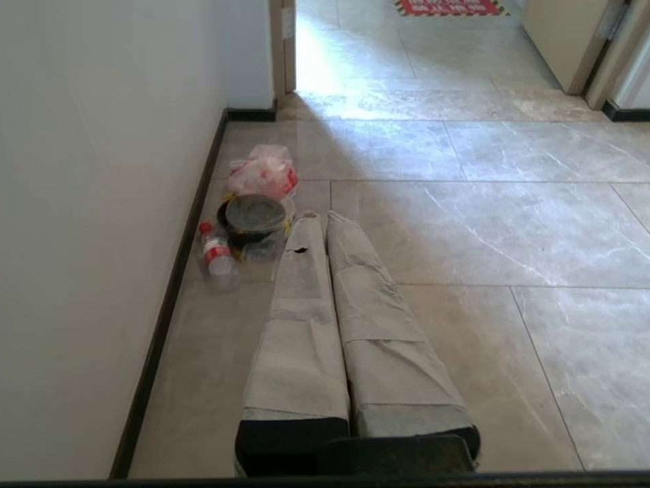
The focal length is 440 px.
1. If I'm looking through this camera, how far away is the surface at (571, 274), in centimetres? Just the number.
106.5
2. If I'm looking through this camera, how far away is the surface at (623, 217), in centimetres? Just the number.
122.1
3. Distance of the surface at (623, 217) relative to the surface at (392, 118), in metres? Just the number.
0.756
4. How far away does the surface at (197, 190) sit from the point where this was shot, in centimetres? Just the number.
117.4
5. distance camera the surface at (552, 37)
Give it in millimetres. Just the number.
1906
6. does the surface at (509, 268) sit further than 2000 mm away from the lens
no
